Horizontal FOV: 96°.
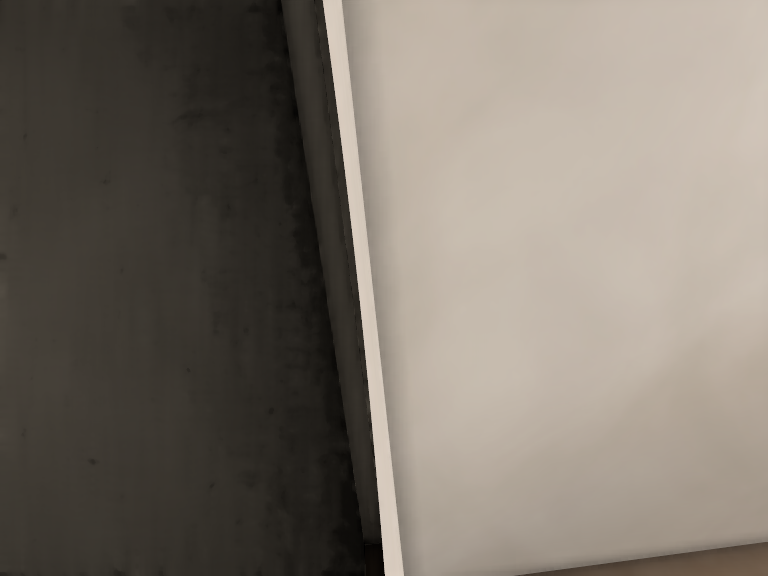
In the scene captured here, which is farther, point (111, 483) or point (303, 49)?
point (303, 49)

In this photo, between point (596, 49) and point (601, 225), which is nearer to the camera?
point (596, 49)

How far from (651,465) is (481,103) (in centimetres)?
67.4

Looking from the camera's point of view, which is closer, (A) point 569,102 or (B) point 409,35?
(B) point 409,35

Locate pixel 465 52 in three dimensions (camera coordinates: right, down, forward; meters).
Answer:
(0.094, -0.273, 0.402)

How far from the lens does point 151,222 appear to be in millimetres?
131

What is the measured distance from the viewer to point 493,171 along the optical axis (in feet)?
1.46

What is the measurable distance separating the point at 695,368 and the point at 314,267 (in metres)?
0.62

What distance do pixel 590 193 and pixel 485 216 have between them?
0.468 ft

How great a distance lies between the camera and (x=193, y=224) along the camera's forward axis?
16.3cm

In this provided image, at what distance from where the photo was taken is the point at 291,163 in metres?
0.41

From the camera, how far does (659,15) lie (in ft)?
1.32

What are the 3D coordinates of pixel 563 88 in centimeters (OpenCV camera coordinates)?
(21.7, -24.1, 42.0)

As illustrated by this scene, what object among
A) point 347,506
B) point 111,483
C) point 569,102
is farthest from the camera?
point 347,506

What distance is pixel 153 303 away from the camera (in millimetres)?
127

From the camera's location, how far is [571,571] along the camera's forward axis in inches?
26.81

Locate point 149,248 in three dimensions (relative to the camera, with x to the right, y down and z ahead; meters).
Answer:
(-0.087, -0.015, 0.128)

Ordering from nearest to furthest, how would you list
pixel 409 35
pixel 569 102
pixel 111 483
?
pixel 111 483 < pixel 409 35 < pixel 569 102

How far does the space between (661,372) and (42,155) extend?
728 millimetres

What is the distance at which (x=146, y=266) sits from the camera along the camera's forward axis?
12.6 centimetres

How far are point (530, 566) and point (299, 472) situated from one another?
646 mm

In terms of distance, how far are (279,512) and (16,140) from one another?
246 millimetres

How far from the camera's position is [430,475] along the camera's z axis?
1.940 ft
